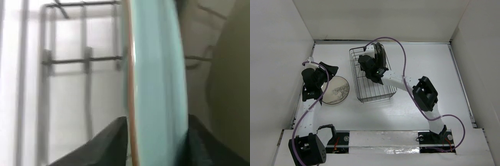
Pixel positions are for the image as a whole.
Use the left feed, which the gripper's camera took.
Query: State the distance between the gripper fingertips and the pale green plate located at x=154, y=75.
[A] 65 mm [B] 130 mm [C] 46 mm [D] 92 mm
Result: C
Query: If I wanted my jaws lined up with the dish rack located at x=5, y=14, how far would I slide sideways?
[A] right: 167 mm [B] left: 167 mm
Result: B
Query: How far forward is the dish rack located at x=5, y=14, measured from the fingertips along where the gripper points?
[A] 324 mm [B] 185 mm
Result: B
